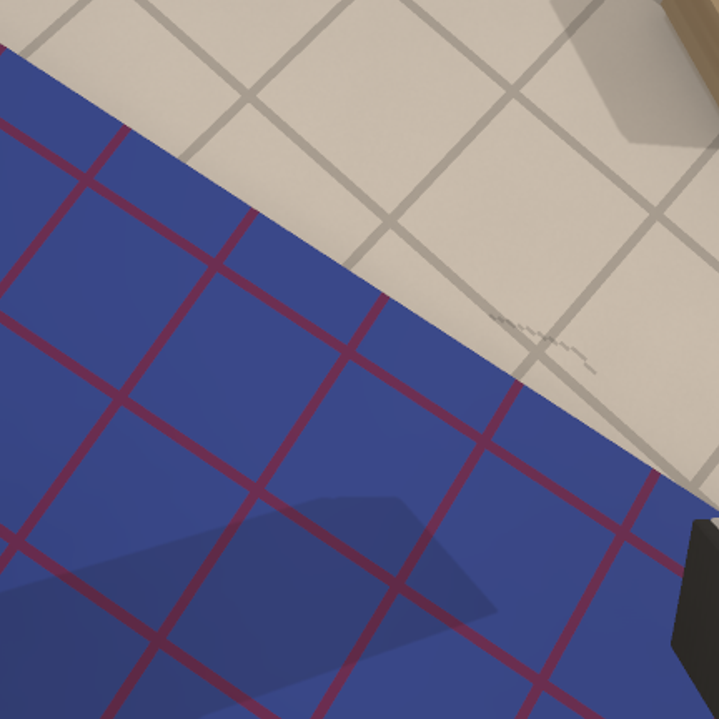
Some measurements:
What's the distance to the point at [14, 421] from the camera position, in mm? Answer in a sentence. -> In this image, the depth of the point at [14, 421] is roughly 100 millimeters.
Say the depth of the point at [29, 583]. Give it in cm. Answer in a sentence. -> The depth of the point at [29, 583] is 9.8 centimeters.
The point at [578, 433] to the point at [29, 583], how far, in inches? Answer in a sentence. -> A string stretched from the point at [578, 433] to the point at [29, 583] would measure 3.2 inches.
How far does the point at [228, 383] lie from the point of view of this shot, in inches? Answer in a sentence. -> Measured from the camera, the point at [228, 383] is 4.0 inches away.
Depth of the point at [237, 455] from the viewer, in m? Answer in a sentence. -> The depth of the point at [237, 455] is 0.102 meters.
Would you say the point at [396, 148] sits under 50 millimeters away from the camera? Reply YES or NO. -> NO
